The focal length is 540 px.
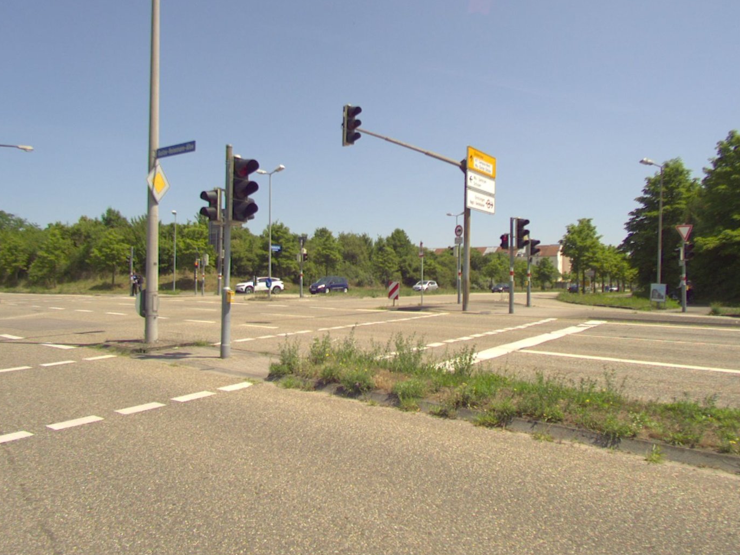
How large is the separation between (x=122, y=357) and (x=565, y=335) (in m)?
10.0

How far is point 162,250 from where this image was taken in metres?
62.2

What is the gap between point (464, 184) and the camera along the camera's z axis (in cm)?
2160

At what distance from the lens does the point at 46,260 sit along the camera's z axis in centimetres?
5989

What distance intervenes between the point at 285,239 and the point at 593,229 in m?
33.3

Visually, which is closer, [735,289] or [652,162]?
[652,162]

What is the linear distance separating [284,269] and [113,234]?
22838 millimetres

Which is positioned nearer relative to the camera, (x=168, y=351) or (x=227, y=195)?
(x=227, y=195)

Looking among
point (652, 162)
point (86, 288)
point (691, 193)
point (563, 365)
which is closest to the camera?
point (563, 365)

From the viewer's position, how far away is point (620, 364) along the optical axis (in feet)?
29.9

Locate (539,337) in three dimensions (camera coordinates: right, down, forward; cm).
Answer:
(401, 137, 1308)

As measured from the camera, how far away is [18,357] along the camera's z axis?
968 centimetres

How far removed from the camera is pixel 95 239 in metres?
62.6

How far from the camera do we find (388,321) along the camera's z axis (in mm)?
17545

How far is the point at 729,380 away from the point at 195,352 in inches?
347

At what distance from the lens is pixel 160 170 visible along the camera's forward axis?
1113 centimetres

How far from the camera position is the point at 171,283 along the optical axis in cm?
5967

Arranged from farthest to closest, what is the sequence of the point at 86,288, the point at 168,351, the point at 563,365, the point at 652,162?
the point at 86,288 → the point at 652,162 → the point at 168,351 → the point at 563,365

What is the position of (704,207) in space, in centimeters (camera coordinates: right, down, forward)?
(2204, -451, 3691)

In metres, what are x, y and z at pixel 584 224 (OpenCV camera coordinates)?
(17.70, -4.23, 45.69)

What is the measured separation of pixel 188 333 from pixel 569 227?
126 ft

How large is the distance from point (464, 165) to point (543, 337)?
992 centimetres

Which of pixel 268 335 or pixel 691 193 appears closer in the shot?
pixel 268 335
